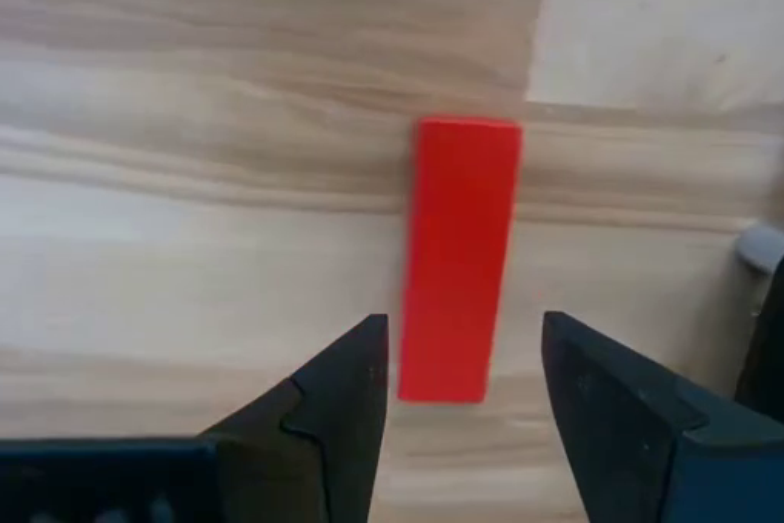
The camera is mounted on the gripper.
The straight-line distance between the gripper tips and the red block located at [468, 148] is 45 mm.
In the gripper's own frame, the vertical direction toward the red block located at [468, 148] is up.
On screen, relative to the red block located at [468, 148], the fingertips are lower.
